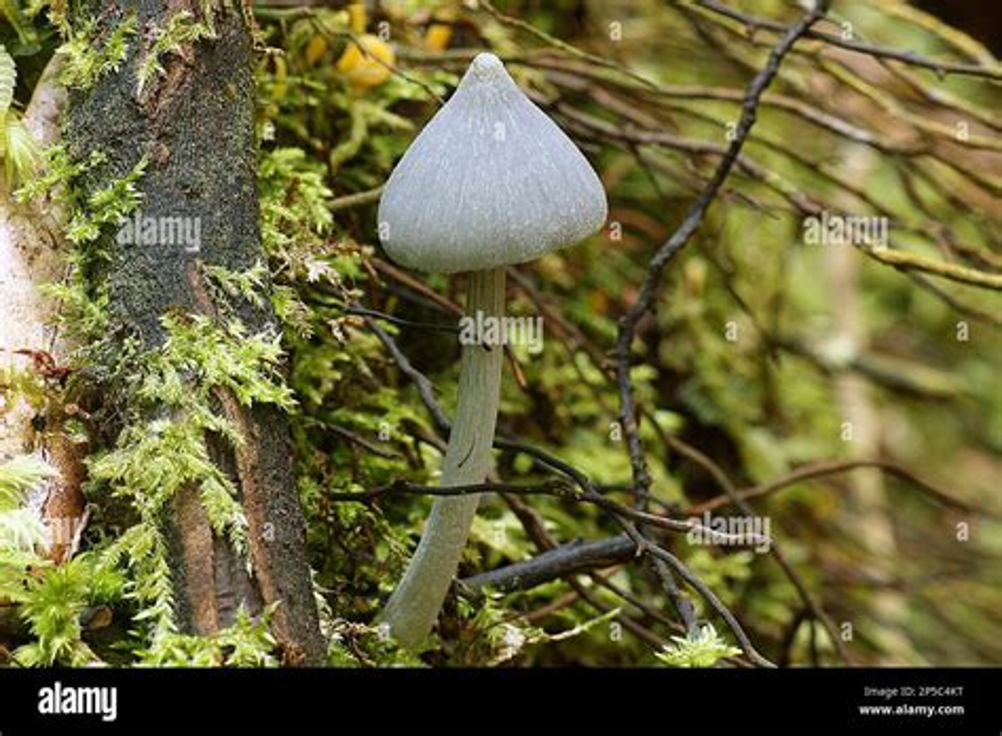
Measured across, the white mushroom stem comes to 5 mm.
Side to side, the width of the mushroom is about 27 mm.
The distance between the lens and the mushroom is 228 mm.
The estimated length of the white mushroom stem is 52 mm.
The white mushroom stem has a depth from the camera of 251 mm.
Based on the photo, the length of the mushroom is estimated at 76 mm.
